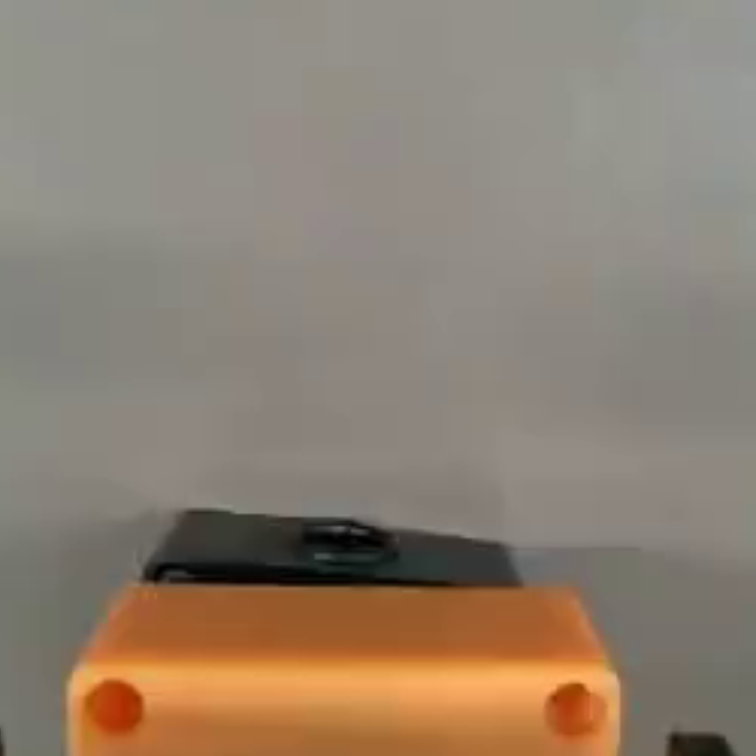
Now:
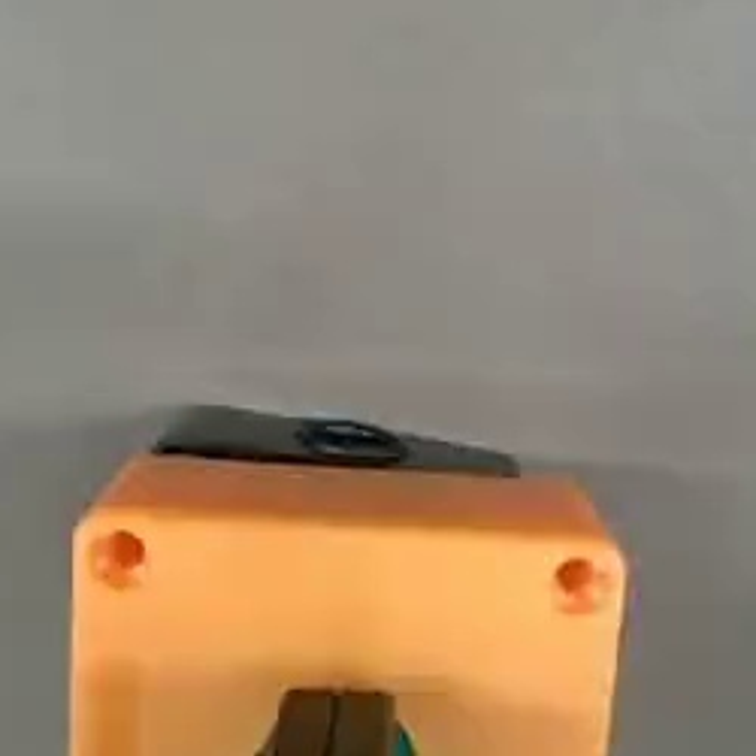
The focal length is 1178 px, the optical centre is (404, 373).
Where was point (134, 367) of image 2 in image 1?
[125, 476]
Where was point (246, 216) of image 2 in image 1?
[229, 322]
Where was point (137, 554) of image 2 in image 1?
[132, 704]
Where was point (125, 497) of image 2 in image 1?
[119, 640]
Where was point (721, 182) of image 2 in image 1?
[698, 266]
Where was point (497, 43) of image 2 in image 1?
[469, 141]
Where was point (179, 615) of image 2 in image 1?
out of view
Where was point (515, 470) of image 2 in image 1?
[511, 572]
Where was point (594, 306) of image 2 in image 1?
[578, 394]
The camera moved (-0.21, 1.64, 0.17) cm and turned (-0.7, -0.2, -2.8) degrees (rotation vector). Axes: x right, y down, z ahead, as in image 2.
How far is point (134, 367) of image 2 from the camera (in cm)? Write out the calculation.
Same point in image 1: (125, 476)
Lens distortion: small
Corrected for the turn = (125, 476) rotated by (0.7, 0.2, 2.8) degrees = (125, 448)
Shift in y = 448 - 367 = 81 px
Pixels from centre = 448 - 373 = 75 px
Depth = (focal length × move down - pixels from centre × move ahead) / shift = (1178 × 1.64 - 75 × 0.17) / 81 = (1931.92 - 12.75) / 81 = 1919.17 / 81 = 23.7 cm
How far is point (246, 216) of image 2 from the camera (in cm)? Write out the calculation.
Same point in image 1: (229, 322)
Lens distortion: small
Corrected for the turn = (229, 322) rotated by (0.7, 0.2, 2.8) degrees = (236, 299)
Shift in y = 299 - 216 = 83 px
Pixels from centre = 299 - 373 = -74 px
Depth = (focal length × move down - pixels from centre × move ahead) / shift = (1178 × 1.64 - (-74) × 0.17) / 83 = (1931.92 - (-12.58)) / 83 = 1944.5 / 83 = 23.4 cm
